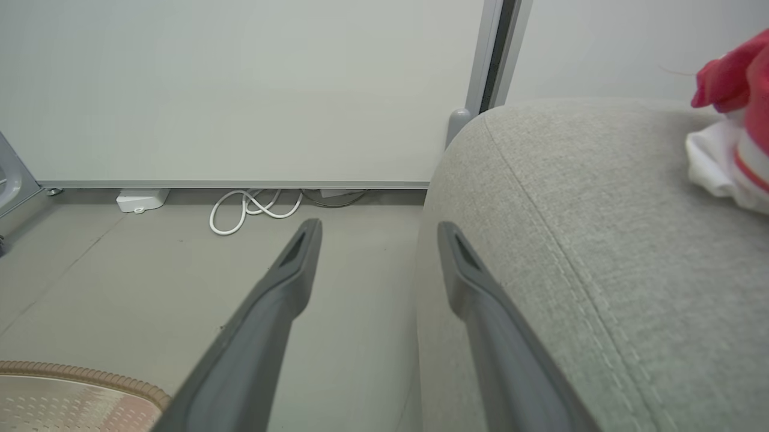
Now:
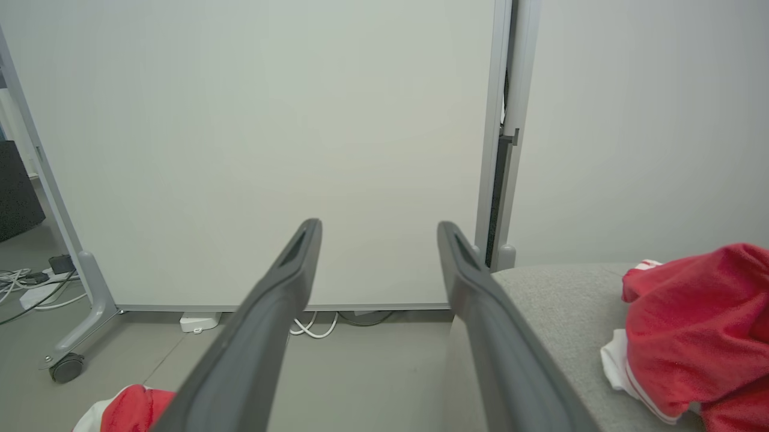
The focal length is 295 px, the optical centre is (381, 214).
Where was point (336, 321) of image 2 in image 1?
[301, 201]
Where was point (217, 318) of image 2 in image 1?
[162, 196]
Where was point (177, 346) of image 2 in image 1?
[115, 226]
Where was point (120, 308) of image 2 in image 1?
[43, 186]
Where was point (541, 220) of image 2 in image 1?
[550, 78]
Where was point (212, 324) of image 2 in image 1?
[157, 203]
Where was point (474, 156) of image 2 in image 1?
out of view
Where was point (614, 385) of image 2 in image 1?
[714, 185]
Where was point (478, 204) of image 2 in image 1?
[476, 49]
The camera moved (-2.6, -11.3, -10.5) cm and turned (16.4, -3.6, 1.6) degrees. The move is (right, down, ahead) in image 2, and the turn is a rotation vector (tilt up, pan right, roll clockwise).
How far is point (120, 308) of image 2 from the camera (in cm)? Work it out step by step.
In image 1: (43, 186)
Lens distortion: too large to triangulate
Depth ~ 78.6 cm
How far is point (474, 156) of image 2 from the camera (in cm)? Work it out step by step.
In image 1: out of view, so can't triangulate
Depth ~ 60.5 cm
